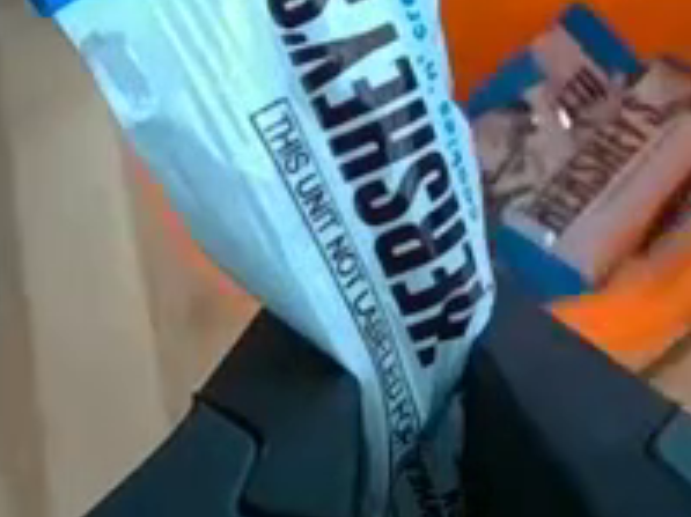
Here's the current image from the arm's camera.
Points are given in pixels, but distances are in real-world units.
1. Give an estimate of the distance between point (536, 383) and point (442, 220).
Approx. 1.5 cm
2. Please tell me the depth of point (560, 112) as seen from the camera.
Approx. 32.2 cm
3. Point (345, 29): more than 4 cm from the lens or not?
Yep
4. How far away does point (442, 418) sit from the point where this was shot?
Approx. 9.2 cm
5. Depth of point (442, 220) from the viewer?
Approx. 8.8 cm
